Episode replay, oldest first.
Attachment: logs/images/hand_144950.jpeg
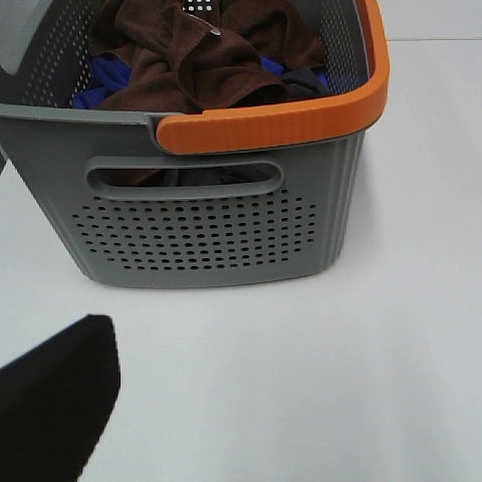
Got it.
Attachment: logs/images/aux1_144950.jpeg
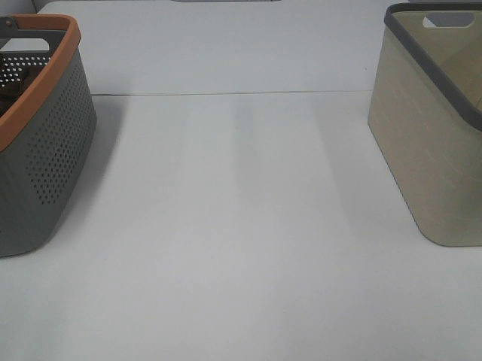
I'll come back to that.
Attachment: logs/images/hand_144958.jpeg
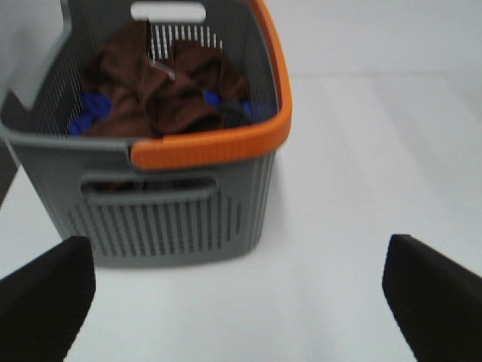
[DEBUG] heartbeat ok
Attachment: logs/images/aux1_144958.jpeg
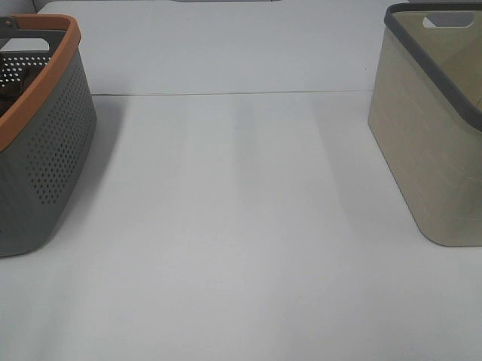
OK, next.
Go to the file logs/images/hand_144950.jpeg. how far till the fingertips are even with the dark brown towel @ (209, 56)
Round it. Close to 0.34 m.
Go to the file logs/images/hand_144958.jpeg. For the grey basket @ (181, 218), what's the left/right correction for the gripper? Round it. 0.05 m to the left or so.
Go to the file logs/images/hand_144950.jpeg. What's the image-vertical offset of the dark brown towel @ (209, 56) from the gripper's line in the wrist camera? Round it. Estimate: 0.05 m up.
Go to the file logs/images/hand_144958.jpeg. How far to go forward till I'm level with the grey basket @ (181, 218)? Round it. It's 0.23 m.
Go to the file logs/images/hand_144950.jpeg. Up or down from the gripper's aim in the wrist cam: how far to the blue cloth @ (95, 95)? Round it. Approximately 0.02 m up.
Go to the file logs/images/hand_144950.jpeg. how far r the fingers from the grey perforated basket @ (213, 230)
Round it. The fingertips are 0.25 m from the grey perforated basket @ (213, 230).
